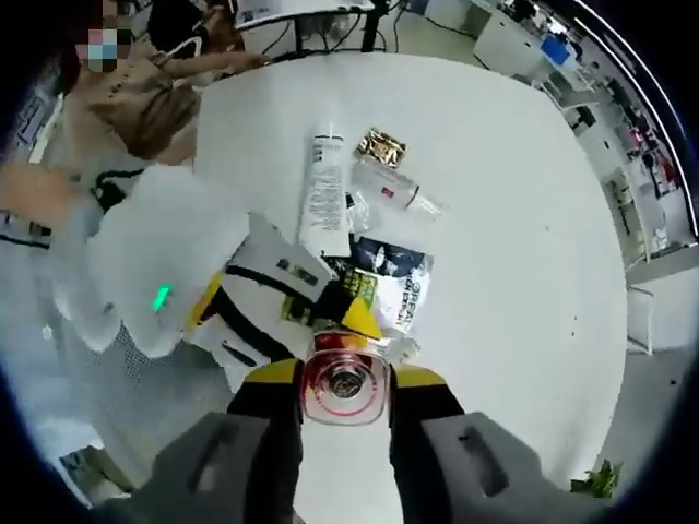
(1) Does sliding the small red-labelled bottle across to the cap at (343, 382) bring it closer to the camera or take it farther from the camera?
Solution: closer
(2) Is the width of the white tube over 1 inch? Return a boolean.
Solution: True
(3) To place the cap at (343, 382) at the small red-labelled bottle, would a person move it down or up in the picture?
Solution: up
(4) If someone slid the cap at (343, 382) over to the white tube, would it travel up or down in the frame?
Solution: up
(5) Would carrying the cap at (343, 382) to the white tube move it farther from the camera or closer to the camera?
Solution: farther
